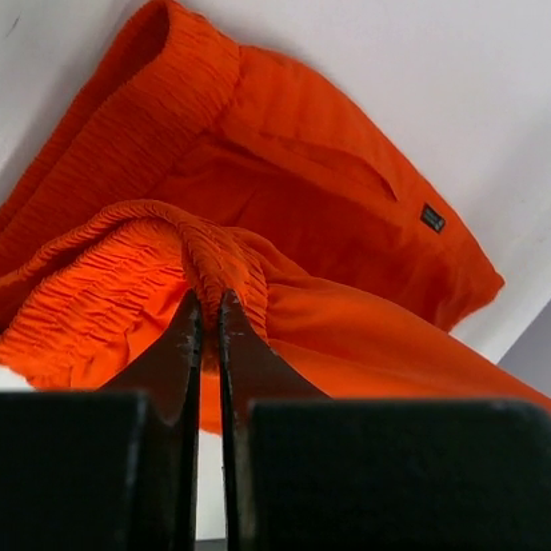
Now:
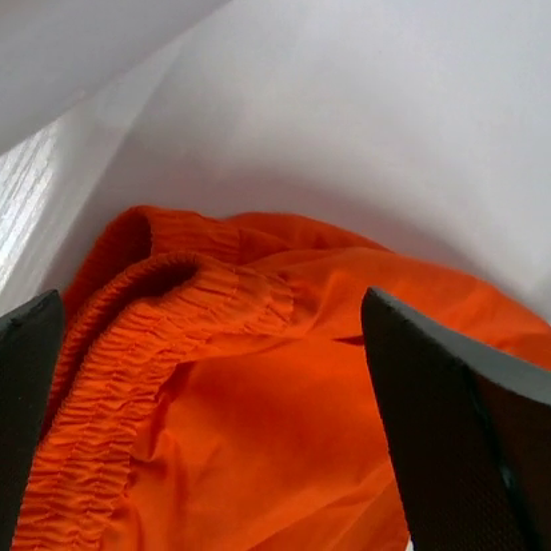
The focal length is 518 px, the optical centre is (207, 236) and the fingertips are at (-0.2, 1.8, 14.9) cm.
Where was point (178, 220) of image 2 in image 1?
[192, 20]
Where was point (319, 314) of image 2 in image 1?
[296, 105]
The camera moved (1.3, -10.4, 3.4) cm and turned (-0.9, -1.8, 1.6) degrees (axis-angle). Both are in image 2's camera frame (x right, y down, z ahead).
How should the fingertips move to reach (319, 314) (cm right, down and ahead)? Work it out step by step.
In image 1: (296, 105)
Lens distortion: small
Corrected for the turn = (296, 105) rotated by (0.9, 1.8, -1.6) degrees = (309, 93)
Shift in y = 93 - 314 = -221 px
Pixels from centre = 93 - 236 = -143 px
Depth = (focal length * move down - pixels from centre * move ahead) / shift = (518 * (-10.4) - (-143) * 3.4) / (-221) = (-5387.2 - (-486.2)) / (-221) = -4901 / (-221) = 22.2 cm
Right of the camera = (x - centre x) * depth / focal length = (319 - 207) * 22.2 / 518 = 4.8 cm
Down from the camera = (y - centre y) * depth / focal length = (314 - 236) * 22.2 / 518 = 3.3 cm
From the fingertips = (right, down, depth) - fingertips = (4.8, 3.3, 22.2) - (-0.2, 1.8, 14.9) = (5.0, 1.5, 7.3) cm
Would closing now pinch that exact spot? no
